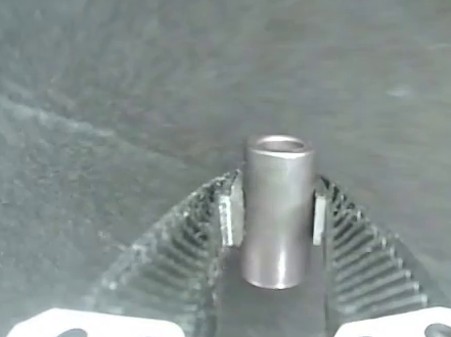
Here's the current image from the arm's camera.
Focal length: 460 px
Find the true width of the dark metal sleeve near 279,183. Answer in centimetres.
Something like 1.7 centimetres.
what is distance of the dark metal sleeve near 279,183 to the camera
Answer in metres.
Close to 0.117 metres.
